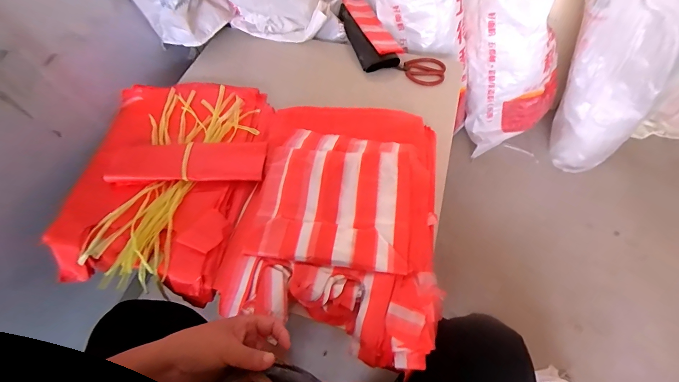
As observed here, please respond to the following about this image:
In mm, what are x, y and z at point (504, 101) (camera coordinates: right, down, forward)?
(576, -311, 1156)

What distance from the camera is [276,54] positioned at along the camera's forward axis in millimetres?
1046

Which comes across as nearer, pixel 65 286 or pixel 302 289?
pixel 302 289

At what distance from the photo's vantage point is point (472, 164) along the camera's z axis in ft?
4.295

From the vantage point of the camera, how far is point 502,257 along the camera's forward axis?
4.083 feet

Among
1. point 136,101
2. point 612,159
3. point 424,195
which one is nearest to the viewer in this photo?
point 424,195

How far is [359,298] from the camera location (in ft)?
1.997

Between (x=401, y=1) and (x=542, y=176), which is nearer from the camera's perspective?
(x=401, y=1)

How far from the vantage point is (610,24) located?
0.929 m

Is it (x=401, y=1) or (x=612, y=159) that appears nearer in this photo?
(x=401, y=1)

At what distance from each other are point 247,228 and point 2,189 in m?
0.648

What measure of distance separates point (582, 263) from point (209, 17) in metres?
1.465

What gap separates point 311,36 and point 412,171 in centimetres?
61.3

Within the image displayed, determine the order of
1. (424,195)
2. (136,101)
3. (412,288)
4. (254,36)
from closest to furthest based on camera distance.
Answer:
(412,288), (424,195), (136,101), (254,36)

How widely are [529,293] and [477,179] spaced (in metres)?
0.451

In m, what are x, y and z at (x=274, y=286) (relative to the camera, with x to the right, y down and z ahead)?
(-0.121, 0.180, 0.621)

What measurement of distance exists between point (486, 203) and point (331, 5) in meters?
0.915

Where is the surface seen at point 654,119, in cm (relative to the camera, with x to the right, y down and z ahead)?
(121.8, -27.7, 128.0)

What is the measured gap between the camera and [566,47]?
45.99 inches

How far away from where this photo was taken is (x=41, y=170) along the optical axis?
0.838 meters

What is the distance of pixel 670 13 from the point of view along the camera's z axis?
2.792 ft

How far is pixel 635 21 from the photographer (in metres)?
0.898

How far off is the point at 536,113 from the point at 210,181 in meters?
1.112
